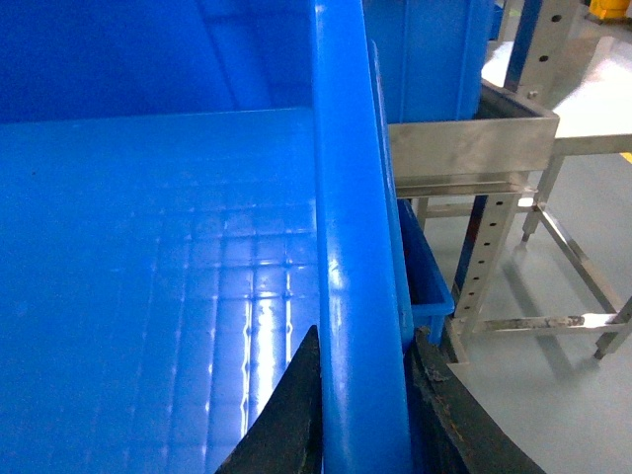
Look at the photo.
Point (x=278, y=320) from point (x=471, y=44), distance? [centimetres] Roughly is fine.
39
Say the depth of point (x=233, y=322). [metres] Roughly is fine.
0.24
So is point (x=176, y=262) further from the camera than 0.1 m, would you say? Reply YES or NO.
YES.
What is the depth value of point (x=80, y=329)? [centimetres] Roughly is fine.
24
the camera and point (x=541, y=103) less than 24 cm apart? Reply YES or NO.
NO.
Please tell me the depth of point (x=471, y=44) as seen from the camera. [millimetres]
443
